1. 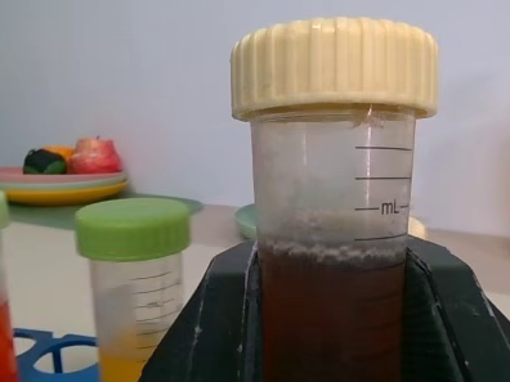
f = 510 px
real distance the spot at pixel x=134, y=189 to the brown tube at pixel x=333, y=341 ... 79 cm.
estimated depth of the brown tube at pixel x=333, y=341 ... 8 cm.
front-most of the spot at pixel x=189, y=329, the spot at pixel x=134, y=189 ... The spot at pixel x=189, y=329.
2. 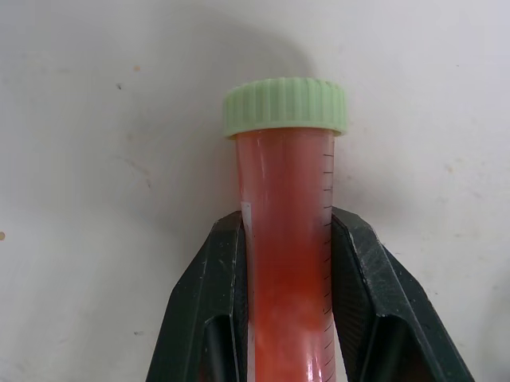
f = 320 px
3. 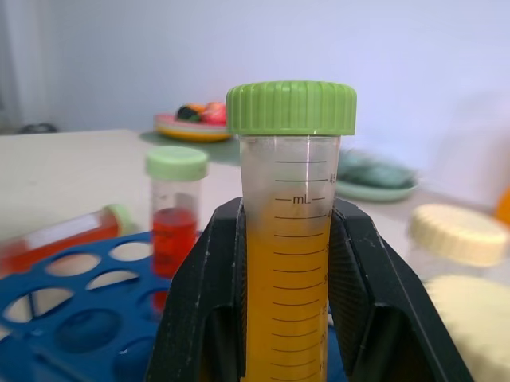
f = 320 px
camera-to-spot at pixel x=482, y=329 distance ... 7 cm.
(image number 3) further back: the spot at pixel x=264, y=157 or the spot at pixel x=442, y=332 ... The spot at pixel x=264, y=157.
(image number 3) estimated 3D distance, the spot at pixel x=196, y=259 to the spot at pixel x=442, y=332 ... 5 cm.
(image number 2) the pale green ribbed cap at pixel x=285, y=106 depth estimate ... 7 cm.
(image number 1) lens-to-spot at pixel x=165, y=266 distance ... 15 cm.
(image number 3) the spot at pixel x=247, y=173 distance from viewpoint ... 8 cm.
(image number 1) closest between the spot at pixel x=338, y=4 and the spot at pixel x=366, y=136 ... The spot at pixel x=366, y=136.
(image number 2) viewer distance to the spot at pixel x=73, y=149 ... 10 cm.
